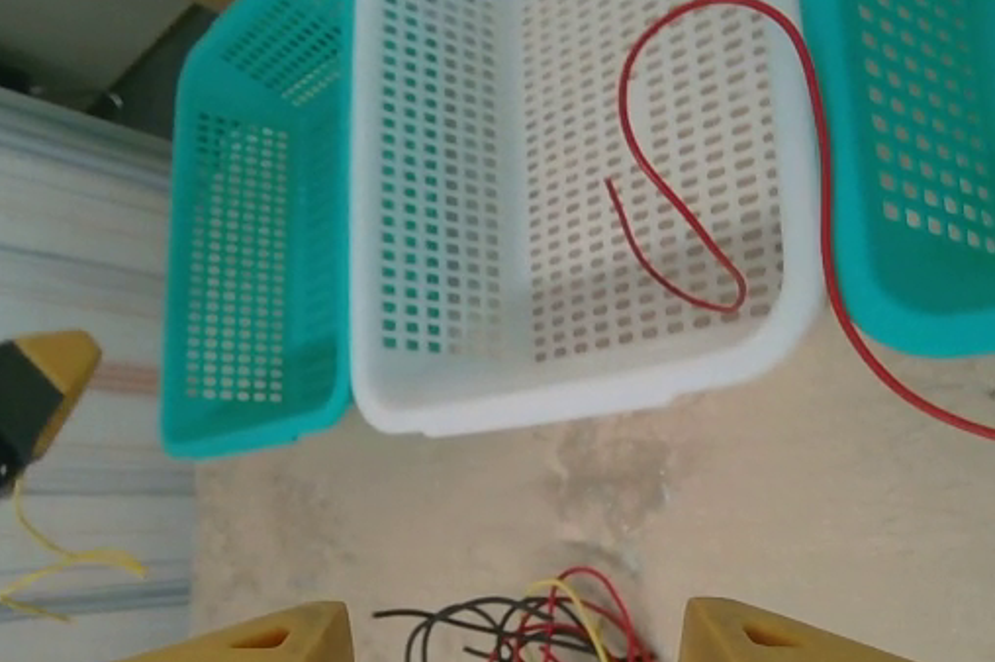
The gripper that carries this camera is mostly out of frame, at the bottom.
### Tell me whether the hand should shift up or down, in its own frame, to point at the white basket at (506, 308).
down

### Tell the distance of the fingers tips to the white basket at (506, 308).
0.393 metres

